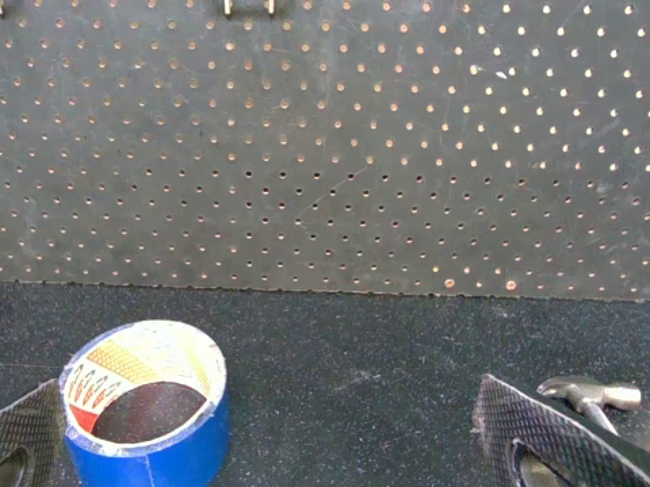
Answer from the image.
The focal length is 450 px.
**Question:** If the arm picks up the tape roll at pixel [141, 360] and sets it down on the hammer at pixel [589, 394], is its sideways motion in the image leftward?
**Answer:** no

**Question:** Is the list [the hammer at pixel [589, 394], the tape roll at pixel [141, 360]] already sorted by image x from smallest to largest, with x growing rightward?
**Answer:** no

